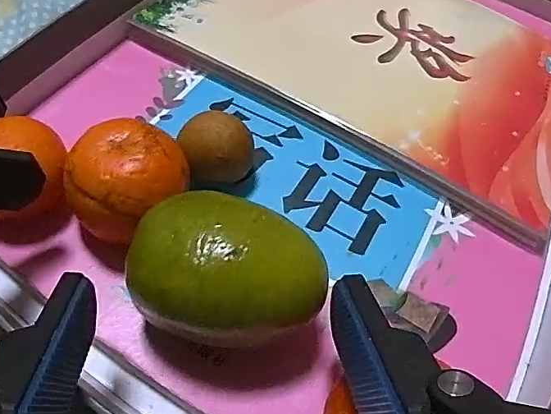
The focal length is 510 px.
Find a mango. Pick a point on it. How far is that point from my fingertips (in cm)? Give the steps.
Where the fingertips would meet: at (222, 293), depth ≈ 12.9 cm
Mango: at (225, 269), depth ≈ 11.8 cm
Forward = object depth - fingertip depth = 11.8 - 12.9 = -1.1 cm
Right of the fingertips ≈ 0.1 cm
Down from the fingertips ≈ -0.9 cm
Distance = √(forward² + right² + down²) = √((-1.1)² + 0.1² + (-0.9)²) = 1.4 cm
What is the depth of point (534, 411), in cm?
6.7
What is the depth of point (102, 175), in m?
0.15
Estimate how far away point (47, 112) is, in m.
0.21
